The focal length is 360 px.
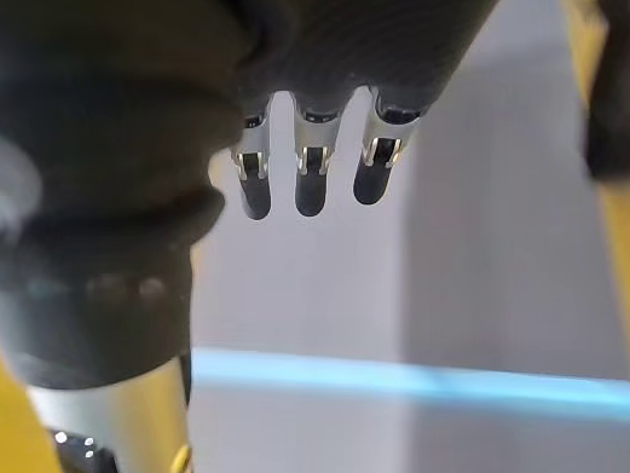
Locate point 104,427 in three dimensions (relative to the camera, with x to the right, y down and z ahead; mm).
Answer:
(-43, 39, 68)

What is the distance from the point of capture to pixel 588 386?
2.042 ft

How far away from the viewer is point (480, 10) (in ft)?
0.242

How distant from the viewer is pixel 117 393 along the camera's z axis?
0.058m

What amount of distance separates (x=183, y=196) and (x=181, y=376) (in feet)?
0.119

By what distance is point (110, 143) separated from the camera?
0.050 meters

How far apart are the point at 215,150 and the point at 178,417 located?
5.6 cm

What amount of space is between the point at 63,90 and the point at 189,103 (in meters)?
0.016

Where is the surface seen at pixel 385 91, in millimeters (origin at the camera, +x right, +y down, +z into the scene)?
(13, -28, 75)

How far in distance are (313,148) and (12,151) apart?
123mm

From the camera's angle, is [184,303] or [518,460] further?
[518,460]

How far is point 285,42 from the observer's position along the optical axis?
6.0 cm

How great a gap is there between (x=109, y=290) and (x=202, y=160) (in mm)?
27

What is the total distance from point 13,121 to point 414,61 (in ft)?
0.199

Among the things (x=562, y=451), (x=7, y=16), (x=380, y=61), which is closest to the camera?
(x=7, y=16)

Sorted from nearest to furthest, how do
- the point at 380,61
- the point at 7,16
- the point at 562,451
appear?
1. the point at 7,16
2. the point at 380,61
3. the point at 562,451

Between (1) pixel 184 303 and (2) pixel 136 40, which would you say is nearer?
(2) pixel 136 40

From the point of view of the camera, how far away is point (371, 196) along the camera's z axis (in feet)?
0.546

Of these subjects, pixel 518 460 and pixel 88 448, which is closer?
pixel 88 448

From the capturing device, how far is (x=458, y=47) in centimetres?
7.5

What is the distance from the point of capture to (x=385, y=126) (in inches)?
5.20

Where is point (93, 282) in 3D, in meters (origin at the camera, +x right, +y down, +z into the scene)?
(-0.030, 0.006, 0.046)

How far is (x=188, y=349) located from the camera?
7.4 cm
